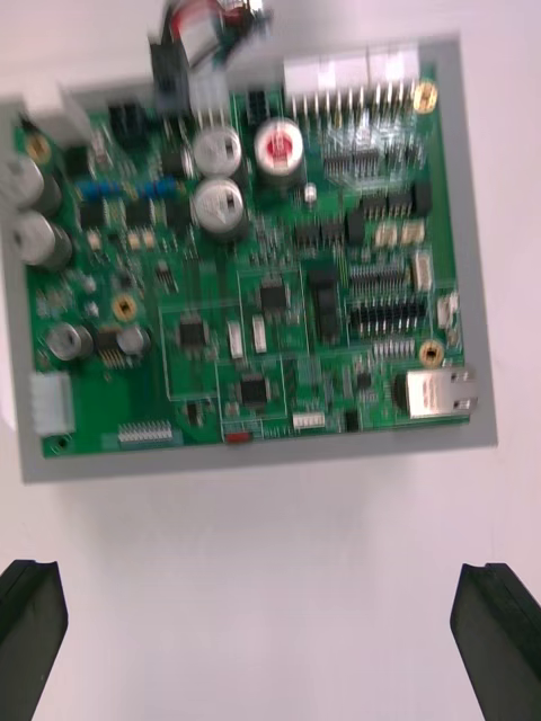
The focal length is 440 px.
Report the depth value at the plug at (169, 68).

Along the camera's viewing axis, the plug at (169, 68) is 17 centimetres out.

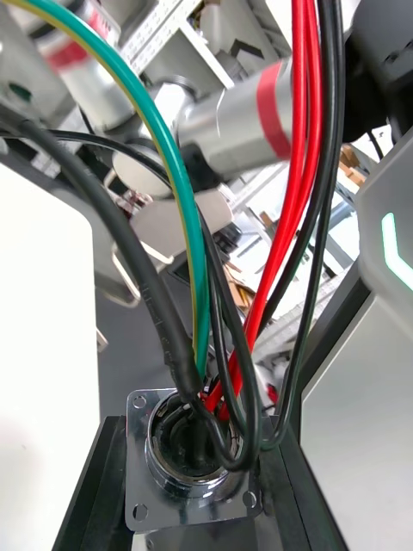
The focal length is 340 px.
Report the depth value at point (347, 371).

Along the camera's viewing axis, point (347, 371) is 16 centimetres out.

